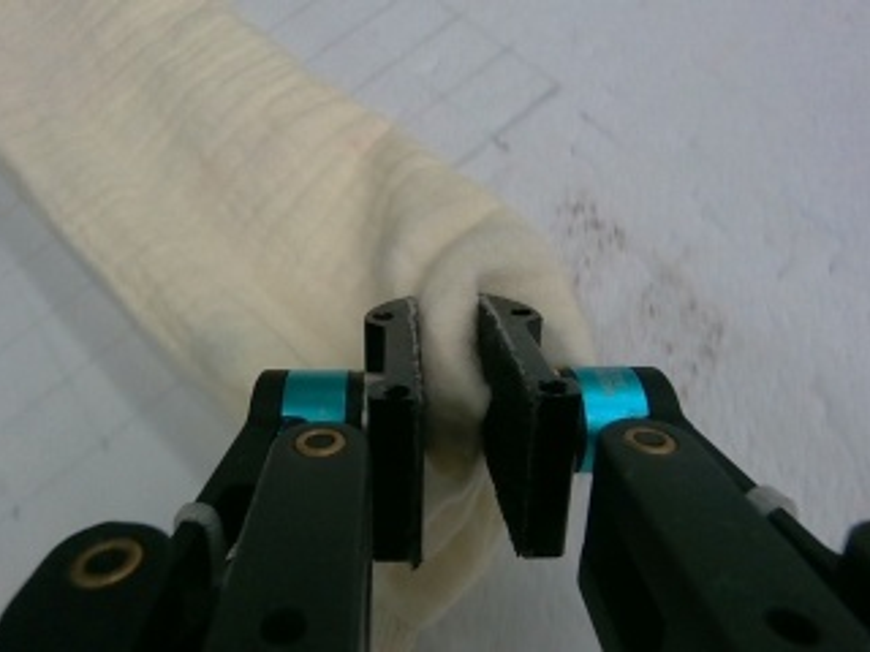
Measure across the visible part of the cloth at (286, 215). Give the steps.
True size: about 7.4 cm
Edge pixels: (144, 326), (396, 131)
Size in the image = sqrt((396 - 144)^2 + (326 - 131)^2) = 319 px
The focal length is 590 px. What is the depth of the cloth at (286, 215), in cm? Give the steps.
Distance = focal length * true size / size in the image = 590 * 7.4 / 319 = 13.7 cm
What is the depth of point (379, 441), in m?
0.074
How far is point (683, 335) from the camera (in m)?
0.123
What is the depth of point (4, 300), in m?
0.152
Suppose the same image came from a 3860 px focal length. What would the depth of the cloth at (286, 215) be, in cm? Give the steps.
Distance = focal length * true size / size in the image = 3860 * 7.4 / 319 = 89.5 cm
